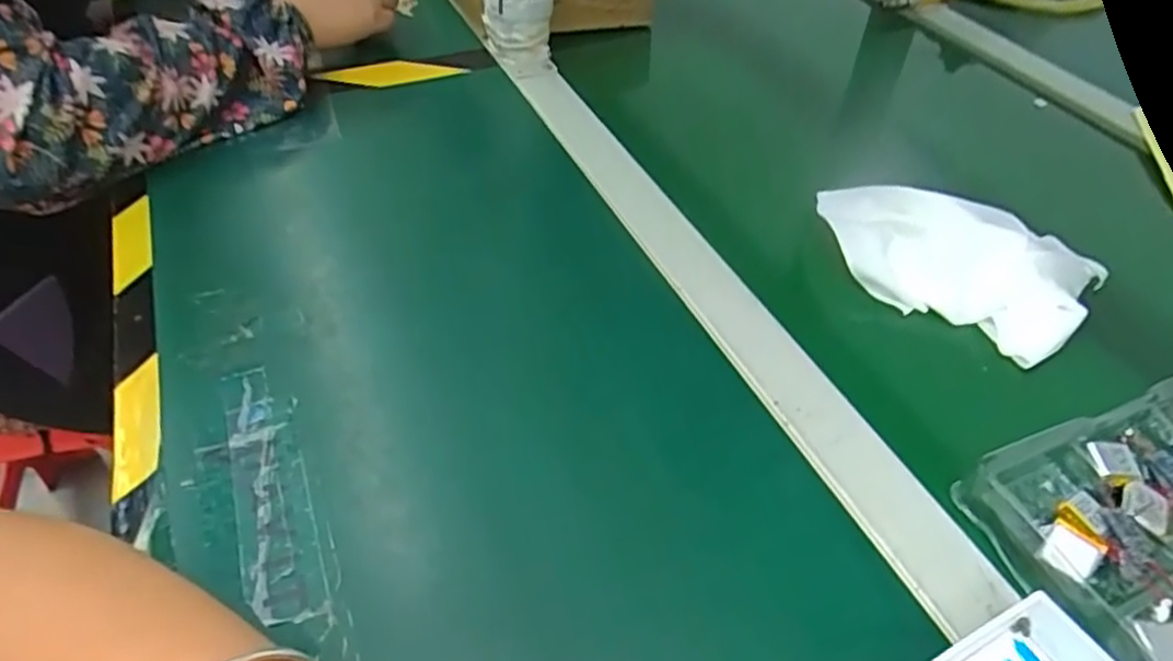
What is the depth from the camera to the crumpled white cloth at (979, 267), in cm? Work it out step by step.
Opposite edges: (815, 198), (1085, 319)
Actual size across the line of sight: about 18.2 cm
Size in the image = sqrt((1085 - 815)^2 + (319 - 198)^2) = 296 px
Focal length: about 730 px
Distance from the camera = focal length * actual size / size in the image = 730 * 18.2 / 296 = 44.9 cm
